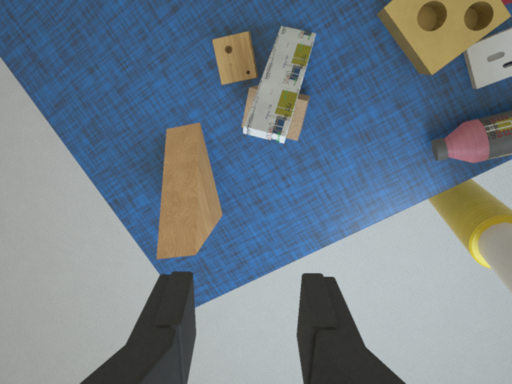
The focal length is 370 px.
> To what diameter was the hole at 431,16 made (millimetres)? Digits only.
33
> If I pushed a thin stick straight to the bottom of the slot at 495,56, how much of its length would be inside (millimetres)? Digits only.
7
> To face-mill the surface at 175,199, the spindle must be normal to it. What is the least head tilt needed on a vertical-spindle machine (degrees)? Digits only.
42
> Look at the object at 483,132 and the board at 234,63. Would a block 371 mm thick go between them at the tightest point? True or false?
False.
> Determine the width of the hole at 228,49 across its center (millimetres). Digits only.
11
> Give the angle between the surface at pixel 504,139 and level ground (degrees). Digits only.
3
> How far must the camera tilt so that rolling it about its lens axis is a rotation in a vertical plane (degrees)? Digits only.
69
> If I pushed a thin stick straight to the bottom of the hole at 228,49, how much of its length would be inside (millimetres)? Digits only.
13
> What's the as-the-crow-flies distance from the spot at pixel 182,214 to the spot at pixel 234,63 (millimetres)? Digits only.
231
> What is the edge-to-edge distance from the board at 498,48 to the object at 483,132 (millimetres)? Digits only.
39
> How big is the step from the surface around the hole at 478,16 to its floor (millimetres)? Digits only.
47
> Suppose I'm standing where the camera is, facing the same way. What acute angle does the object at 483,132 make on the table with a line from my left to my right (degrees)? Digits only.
17
